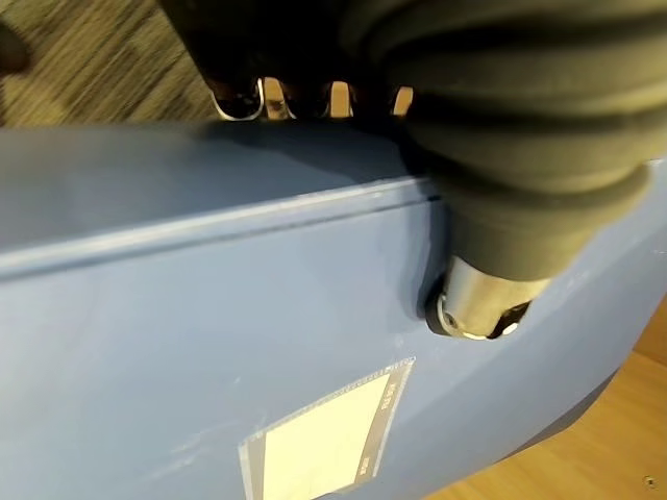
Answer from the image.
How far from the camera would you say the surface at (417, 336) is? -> Somewhere near 10.6 centimeters.
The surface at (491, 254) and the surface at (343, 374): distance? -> Looks like 5.6 centimeters.
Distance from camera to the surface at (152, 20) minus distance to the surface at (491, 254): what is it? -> The gap is 45.6 centimeters.
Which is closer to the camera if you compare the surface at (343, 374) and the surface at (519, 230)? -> The surface at (519, 230) sits closer.
